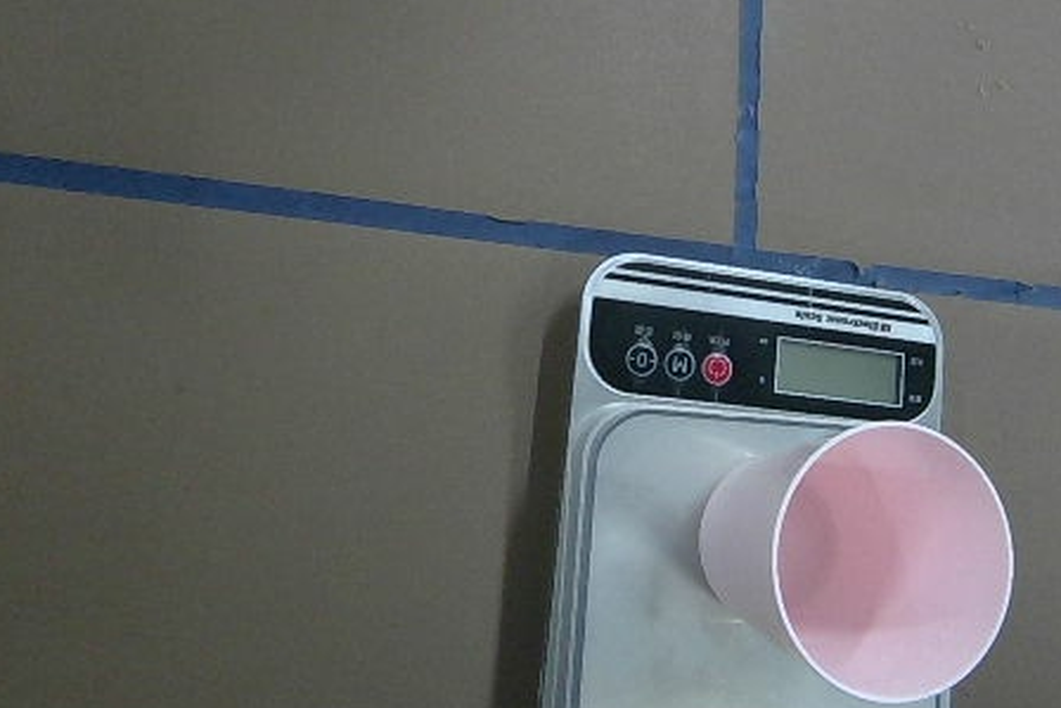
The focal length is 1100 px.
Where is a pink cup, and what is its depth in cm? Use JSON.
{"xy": [860, 543], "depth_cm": 37.9}
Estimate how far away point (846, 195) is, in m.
0.46
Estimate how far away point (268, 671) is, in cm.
36.2
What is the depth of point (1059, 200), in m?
0.49
